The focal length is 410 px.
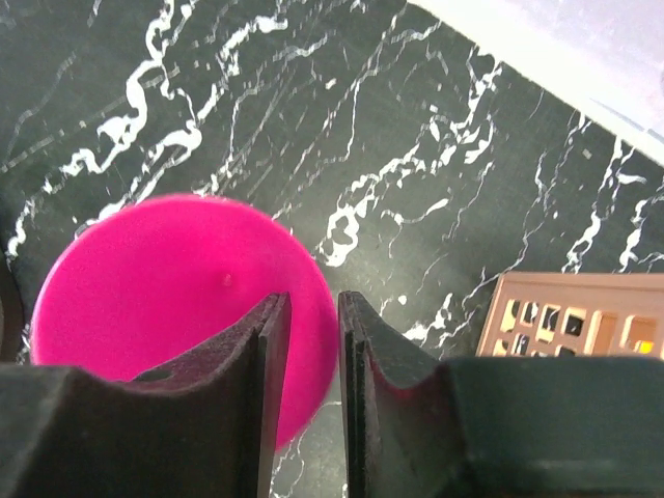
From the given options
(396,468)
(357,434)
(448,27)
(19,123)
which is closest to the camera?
(396,468)

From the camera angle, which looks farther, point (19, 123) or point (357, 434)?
point (19, 123)

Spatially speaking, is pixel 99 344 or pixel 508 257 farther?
pixel 508 257

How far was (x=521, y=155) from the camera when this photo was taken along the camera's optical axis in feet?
1.00

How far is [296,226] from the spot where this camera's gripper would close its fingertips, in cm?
14.3

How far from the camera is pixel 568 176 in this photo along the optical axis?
1.005 feet

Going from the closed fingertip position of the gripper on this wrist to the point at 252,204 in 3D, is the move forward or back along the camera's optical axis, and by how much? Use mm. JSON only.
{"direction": "forward", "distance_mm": 136}

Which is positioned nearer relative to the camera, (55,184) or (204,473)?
(204,473)

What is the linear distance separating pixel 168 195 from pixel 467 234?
0.21 metres

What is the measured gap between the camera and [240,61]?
0.29 meters

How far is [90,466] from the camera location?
0.108 ft

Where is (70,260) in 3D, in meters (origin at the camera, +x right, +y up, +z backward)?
(-0.090, -0.003, -0.138)

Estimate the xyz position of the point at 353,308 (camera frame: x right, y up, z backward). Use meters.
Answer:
(0.006, -0.016, -0.119)

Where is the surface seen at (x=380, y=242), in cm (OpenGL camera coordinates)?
(3.4, 0.8, -29.2)

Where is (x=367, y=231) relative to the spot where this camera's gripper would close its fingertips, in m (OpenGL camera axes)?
(0.033, 0.032, -0.142)

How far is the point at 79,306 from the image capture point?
0.458 feet

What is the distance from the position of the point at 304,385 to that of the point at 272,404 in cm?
4.5

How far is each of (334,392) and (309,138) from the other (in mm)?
180

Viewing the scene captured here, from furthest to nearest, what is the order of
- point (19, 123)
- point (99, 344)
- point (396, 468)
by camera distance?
point (19, 123) → point (99, 344) → point (396, 468)

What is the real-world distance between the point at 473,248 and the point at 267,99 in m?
0.18

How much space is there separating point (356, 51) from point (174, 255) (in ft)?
0.70

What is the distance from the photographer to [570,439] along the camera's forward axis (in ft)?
0.10

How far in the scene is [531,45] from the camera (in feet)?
0.99

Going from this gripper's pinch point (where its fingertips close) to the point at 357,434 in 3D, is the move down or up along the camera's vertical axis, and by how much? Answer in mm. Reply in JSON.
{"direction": "down", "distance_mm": 24}

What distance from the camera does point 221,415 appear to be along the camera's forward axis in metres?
0.06

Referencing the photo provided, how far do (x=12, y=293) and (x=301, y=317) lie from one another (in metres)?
0.22

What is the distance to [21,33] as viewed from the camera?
277mm
